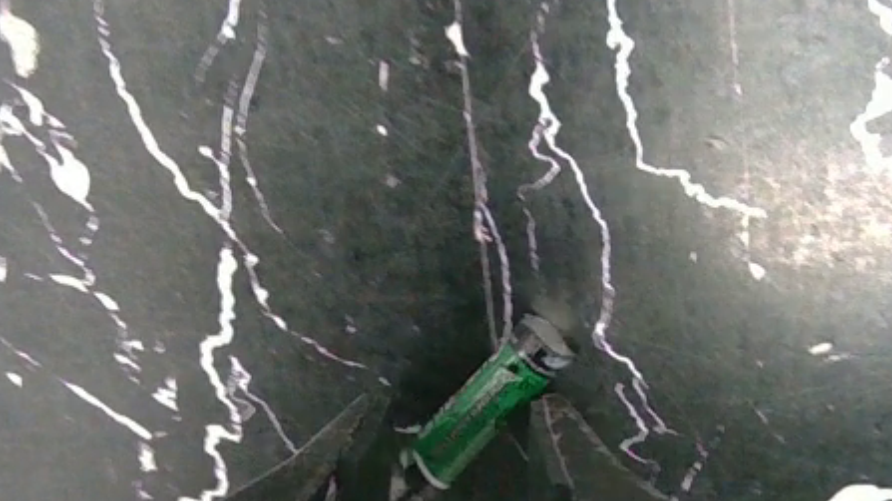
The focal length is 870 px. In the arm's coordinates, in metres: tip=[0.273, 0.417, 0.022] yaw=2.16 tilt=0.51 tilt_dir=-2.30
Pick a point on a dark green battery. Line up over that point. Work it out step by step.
Dark green battery: pixel (507, 384)
Going straight down, the gripper lands at: (454, 416)
Error right in the image ≈ 0.009 m
Error up in the image ≈ 0.006 m
Image right, in the arm's axes = (cos(yaw), sin(yaw)) = (cos(2.16), sin(2.16)) = (-0.556, 0.831)
Image up, in the arm's axes = (-sin(yaw), cos(yaw)) = (-0.831, -0.556)
Move = error right * image right + error up * image up = 0.009 * (-0.556, 0.831) + 0.006 * (-0.831, -0.556) = (-0.010, 0.004) m
New position = tip + move = (0.273, 0.417) + (-0.010, 0.004) = (0.263, 0.421) m
Distance to move = sqrt((-0.010)^2 + 0.004^2) = 0.011 m
Lined up before the move (within 0.02 m)? 0.011 < 0.02, so yes
